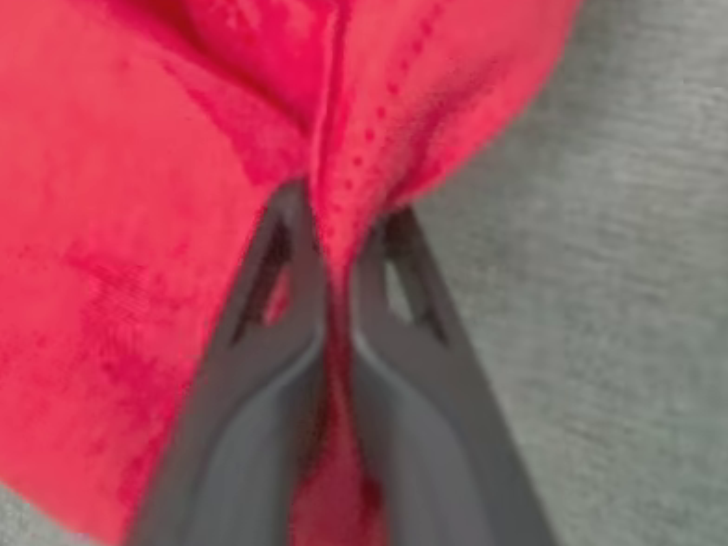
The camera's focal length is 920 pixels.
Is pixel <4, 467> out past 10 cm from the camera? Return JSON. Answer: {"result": true}
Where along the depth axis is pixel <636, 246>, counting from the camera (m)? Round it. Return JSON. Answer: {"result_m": 0.15}
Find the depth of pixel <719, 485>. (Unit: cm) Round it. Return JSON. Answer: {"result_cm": 15}
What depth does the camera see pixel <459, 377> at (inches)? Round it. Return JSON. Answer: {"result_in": 3}
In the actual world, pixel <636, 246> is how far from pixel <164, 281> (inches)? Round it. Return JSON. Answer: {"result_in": 3}
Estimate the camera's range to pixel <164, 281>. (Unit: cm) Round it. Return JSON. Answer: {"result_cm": 16}
